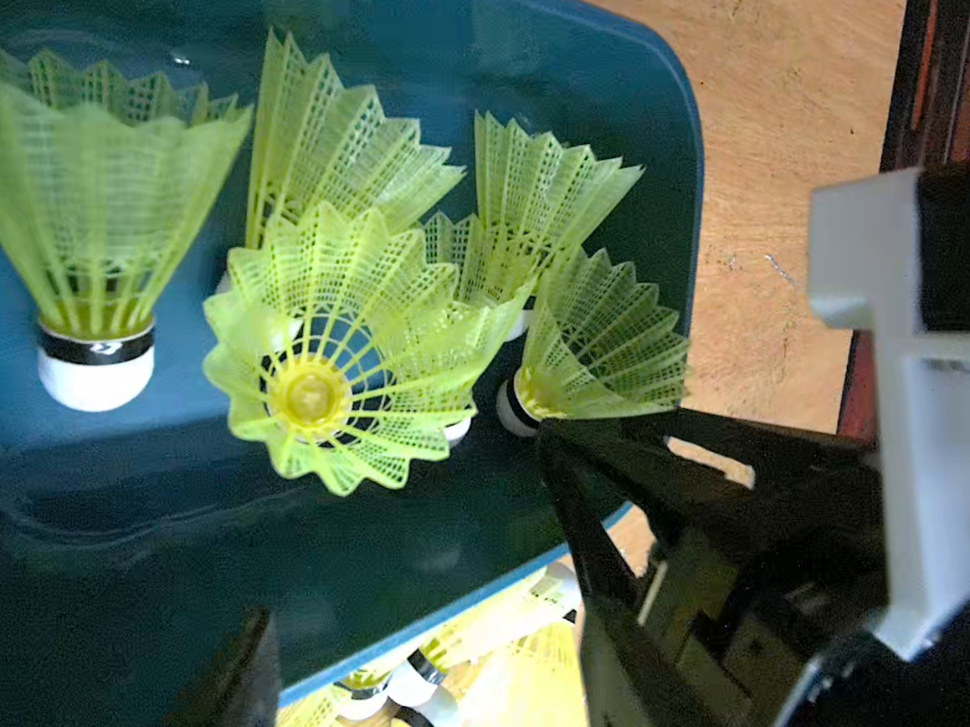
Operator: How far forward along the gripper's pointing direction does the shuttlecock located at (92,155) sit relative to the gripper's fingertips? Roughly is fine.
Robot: 2in or so.
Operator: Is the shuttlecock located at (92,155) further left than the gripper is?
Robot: Yes.
